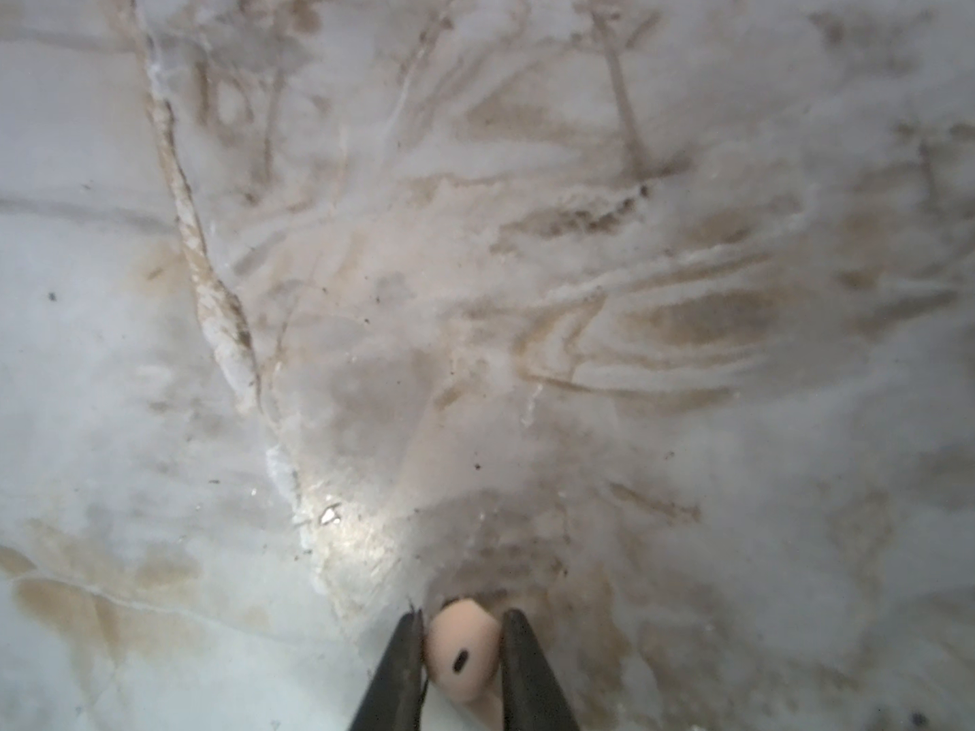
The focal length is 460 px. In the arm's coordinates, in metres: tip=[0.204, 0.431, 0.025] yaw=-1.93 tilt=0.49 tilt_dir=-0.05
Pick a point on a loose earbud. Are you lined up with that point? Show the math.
Loose earbud: pixel (459, 655)
Spot straight below the gripper: (457, 637)
Offset right in the picture ≈ 0.001 m
Offset up in the picture ≈ -0.002 m
Picture right, in the arm's axes = (cos(yaw), sin(yaw)) = (cos(-1.93), sin(-1.93)) = (-0.352, -0.936)
Picture up, in the arm's axes = (-sin(yaw), cos(yaw)) = (0.936, -0.352)
Move = offset right * picture right + offset up * picture up = 0.001 * (-0.352, -0.936) + (-0.002) * (0.936, -0.352) = (-0.002, 0.000) m
Target = tip + move = (0.204, 0.431) + (-0.002, 0.000) = (0.202, 0.431) m
Length of the move = sqrt((-0.002)^2 + 0.000^2) = 0.002 m
Lined up (within 0.02 m)? 0.002 < 0.02, so yes
